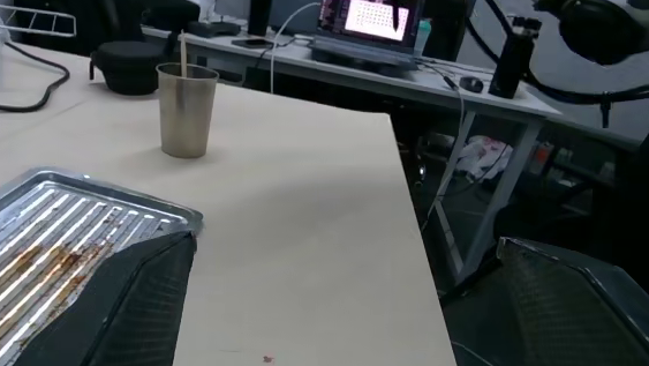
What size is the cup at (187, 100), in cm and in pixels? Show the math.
Real span ≈ 10.1 cm
Edge pixels: (187, 65), (187, 157)
Span in pixels = 157 − 65 = 92 px
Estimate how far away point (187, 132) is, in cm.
47.2
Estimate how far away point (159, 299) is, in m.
0.080
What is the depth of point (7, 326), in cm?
24.0
